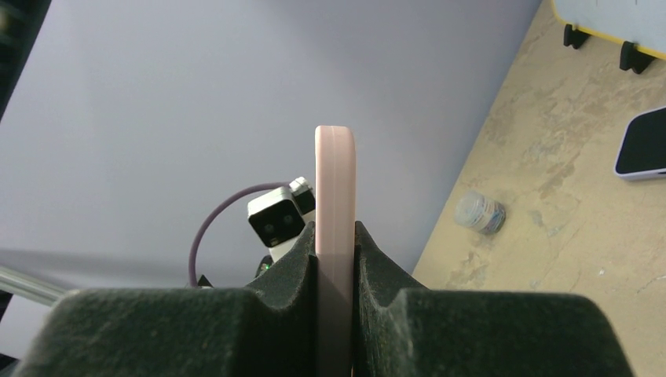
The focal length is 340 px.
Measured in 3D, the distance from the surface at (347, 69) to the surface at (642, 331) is 62.6 cm.
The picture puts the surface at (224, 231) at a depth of 74.8 cm.
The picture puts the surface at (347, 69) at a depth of 72.0 cm.
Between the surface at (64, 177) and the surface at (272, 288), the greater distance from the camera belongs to the surface at (64, 177).
